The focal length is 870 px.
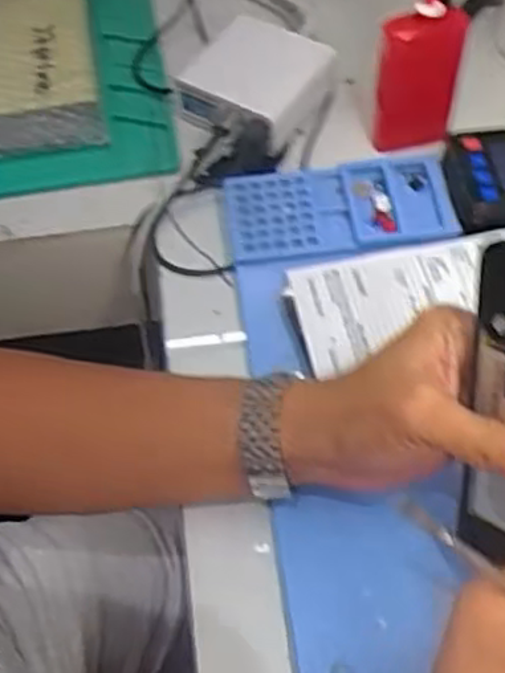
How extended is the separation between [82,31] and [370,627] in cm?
50.5

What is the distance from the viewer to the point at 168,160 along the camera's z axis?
637 millimetres

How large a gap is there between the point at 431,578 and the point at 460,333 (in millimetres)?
136

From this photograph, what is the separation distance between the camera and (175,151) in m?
0.64

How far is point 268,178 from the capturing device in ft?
1.97

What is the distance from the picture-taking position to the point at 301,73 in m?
0.66

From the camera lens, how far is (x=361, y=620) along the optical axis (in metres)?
0.45

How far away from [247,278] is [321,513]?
172 millimetres

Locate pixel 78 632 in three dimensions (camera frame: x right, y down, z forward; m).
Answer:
(-0.126, 0.216, 0.626)

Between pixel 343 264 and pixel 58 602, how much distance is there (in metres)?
0.32

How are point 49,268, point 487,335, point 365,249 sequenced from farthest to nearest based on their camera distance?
point 49,268 > point 365,249 > point 487,335

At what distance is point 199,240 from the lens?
0.60m

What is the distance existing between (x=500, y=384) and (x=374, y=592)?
0.459ft

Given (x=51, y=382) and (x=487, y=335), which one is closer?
(x=487, y=335)

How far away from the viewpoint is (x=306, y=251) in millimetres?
573

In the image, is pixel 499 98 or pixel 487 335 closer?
pixel 487 335

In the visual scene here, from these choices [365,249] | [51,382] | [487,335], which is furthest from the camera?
[365,249]

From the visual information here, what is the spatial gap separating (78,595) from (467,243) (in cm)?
37.6

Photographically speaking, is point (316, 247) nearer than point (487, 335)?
No

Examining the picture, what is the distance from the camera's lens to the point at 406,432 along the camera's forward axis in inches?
14.91

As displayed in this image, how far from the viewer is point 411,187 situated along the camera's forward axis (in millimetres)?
596

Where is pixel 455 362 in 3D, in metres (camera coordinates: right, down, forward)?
(0.096, 0.012, 0.407)

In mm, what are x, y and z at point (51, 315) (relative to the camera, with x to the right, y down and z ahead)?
(-153, -15, 667)
